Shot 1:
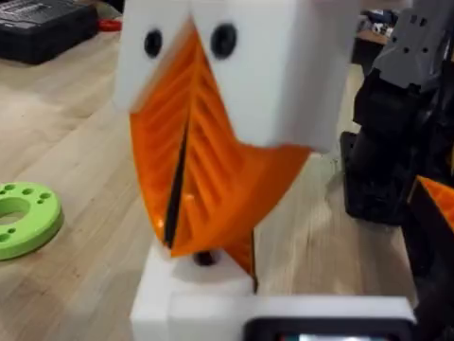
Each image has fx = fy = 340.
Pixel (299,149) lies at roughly twelve centimetres from the camera.
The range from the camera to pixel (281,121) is eleven centimetres.
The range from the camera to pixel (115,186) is forty-one centimetres.
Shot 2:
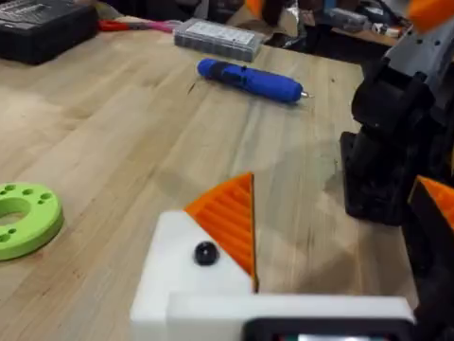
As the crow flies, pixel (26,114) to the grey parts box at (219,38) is forty-five centimetres.
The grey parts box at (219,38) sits seventy-nine centimetres from the camera.
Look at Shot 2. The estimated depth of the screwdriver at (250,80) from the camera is sixty-four centimetres.
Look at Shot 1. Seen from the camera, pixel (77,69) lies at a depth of sixty-five centimetres.
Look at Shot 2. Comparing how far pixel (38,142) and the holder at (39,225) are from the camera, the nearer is the holder at (39,225).
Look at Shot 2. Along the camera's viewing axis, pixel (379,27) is one hundred seventy-nine centimetres out.
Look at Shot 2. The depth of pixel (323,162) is fifty-one centimetres.
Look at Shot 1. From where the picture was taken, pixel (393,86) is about thirty-nine centimetres away.
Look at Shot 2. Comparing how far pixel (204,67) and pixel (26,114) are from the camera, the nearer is pixel (26,114).
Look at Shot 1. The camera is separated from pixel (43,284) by thirty-one centimetres.
